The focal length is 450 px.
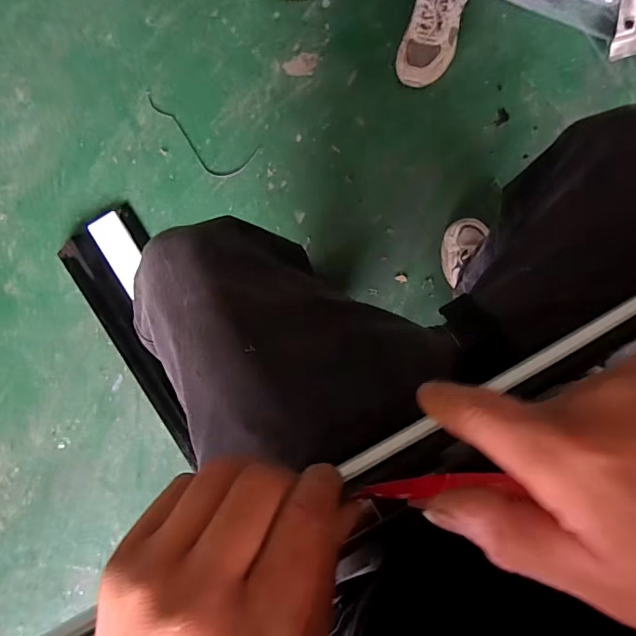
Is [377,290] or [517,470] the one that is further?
[377,290]

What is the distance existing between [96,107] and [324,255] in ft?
2.130

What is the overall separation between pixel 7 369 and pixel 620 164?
1.315 metres

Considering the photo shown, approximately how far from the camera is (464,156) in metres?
0.946

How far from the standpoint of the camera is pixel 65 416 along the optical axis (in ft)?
3.711

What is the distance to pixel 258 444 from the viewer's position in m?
0.389

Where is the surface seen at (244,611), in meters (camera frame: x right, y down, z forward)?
(-0.026, 0.103, 0.159)

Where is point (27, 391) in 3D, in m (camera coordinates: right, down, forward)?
(-0.730, 0.185, 1.143)

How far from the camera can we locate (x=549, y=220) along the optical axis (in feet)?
1.436

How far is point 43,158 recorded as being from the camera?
1.095 meters

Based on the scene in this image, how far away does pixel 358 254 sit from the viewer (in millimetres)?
982

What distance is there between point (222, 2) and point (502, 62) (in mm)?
624

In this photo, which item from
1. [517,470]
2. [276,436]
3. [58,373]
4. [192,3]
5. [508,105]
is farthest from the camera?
[58,373]

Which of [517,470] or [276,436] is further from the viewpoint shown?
[276,436]

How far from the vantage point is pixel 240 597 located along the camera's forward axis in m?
0.162

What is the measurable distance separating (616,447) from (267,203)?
0.963 meters

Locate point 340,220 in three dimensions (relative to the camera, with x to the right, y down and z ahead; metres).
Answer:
(0.049, -0.213, 0.990)

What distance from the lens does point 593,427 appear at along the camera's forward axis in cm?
13.9

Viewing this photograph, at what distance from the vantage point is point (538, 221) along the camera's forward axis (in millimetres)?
451

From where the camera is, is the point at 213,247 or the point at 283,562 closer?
the point at 283,562

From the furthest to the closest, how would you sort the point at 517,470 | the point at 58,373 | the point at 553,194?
the point at 58,373
the point at 553,194
the point at 517,470

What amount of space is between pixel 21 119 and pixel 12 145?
66 mm

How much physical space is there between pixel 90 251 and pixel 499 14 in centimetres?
101.5
